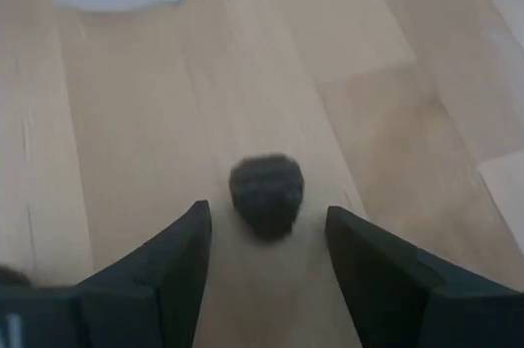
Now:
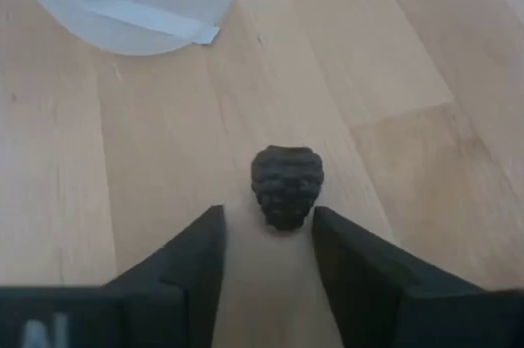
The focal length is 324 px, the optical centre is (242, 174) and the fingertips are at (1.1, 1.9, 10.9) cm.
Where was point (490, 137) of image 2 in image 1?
[447, 95]
